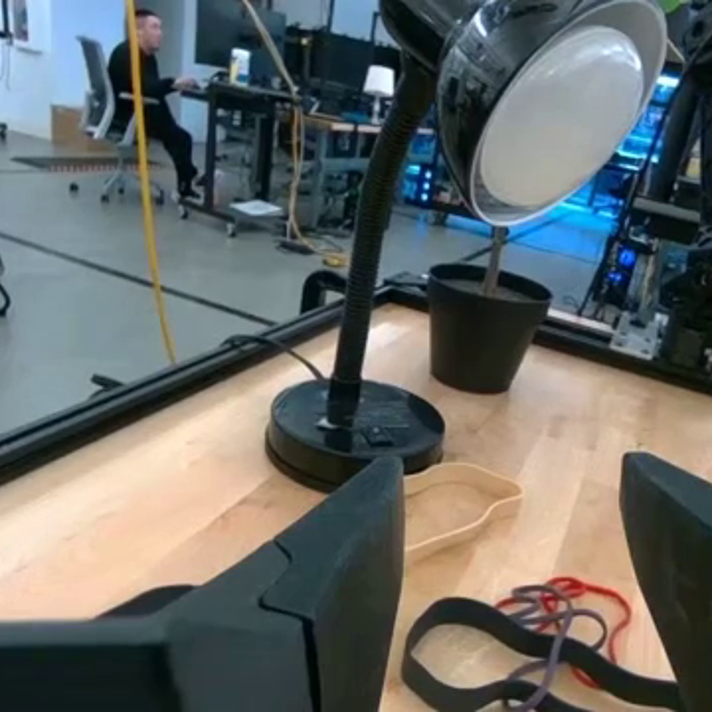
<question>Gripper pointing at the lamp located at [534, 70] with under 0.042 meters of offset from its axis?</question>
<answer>no</answer>
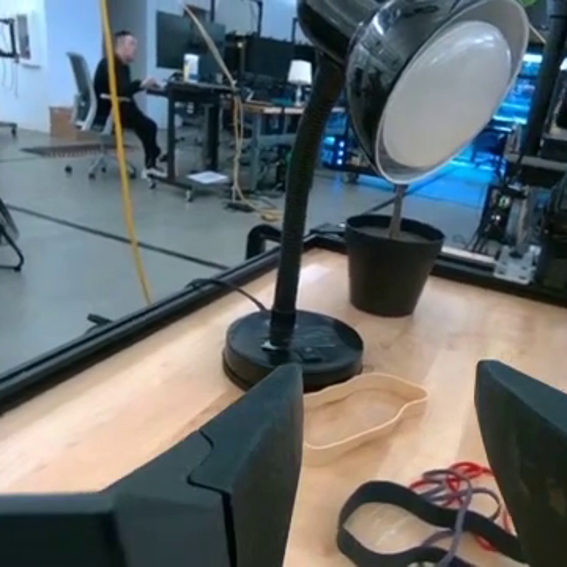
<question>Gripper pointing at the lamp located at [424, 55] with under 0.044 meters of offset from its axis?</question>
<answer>no</answer>
